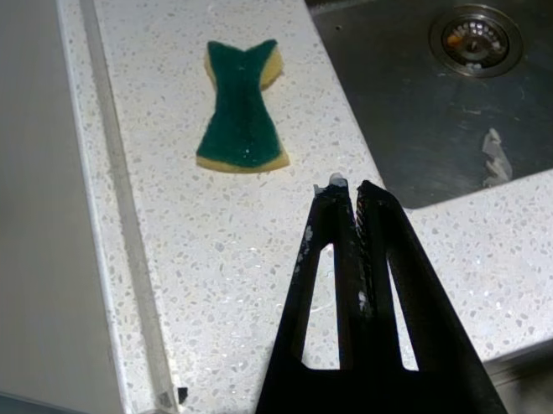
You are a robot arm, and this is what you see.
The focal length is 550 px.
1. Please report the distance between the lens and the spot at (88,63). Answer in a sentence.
It's roughly 313 mm from the lens.
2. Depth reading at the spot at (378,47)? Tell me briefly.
Estimated at 655 mm.
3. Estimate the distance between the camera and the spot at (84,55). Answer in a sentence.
Its depth is about 314 mm.
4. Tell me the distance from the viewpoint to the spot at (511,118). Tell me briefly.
602 mm, roughly.
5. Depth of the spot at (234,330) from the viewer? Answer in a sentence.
Its depth is about 292 mm.
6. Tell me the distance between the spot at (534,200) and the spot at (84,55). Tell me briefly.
About 277 mm.
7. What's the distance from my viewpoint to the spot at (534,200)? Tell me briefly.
Looks like 322 mm.
